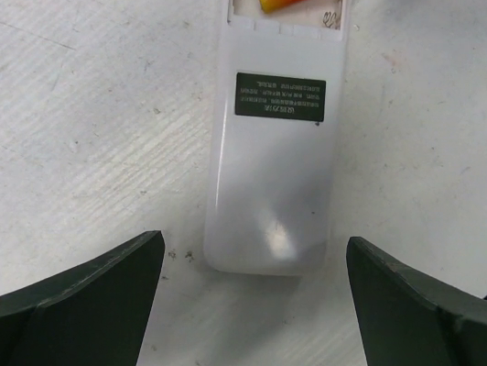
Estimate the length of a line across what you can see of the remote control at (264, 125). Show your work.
Physical size ≈ 5.0 cm
Endpoints: (214, 122), (336, 131)
Size in the image = √((336 − 214)² + (131 − 122)²) = 122 px
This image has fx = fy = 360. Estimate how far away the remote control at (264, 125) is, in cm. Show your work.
Distance from the camera = focal length × physical size ÷ size in the image = 360 × 5.0 ÷ 122 = 14.8 cm
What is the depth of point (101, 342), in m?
0.097
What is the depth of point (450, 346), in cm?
6.5
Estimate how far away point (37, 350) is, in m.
0.070
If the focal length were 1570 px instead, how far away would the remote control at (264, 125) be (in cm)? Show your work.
Distance from the camera = focal length × physical size ÷ size in the image = 1570 × 5.0 ÷ 122 = 64.3 cm
